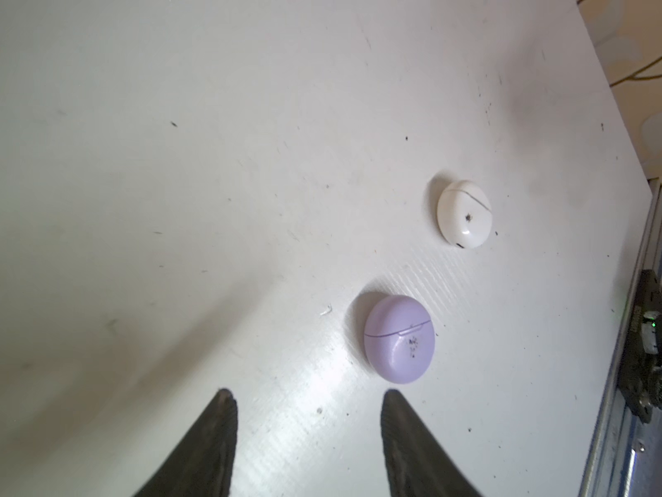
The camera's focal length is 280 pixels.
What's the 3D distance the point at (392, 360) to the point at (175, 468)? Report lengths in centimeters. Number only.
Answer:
12.5
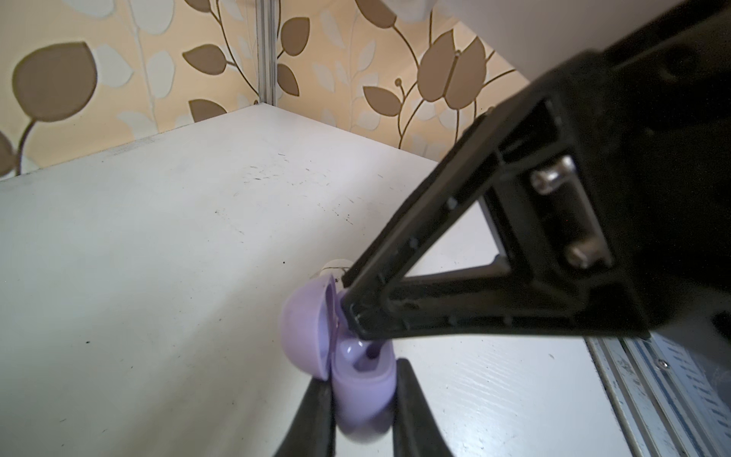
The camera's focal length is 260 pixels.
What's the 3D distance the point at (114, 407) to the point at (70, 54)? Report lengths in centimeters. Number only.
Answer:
44.3
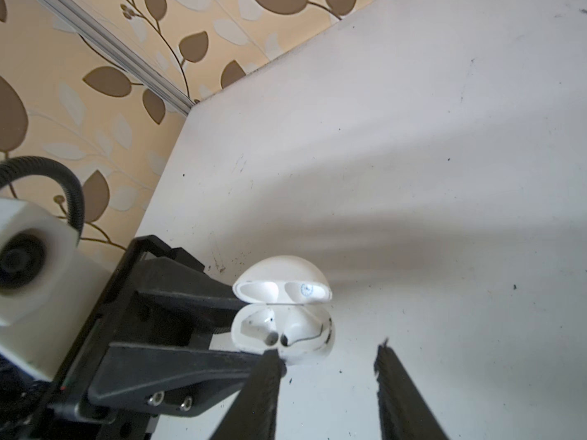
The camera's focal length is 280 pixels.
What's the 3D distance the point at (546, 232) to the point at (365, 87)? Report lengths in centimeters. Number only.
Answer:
27.9
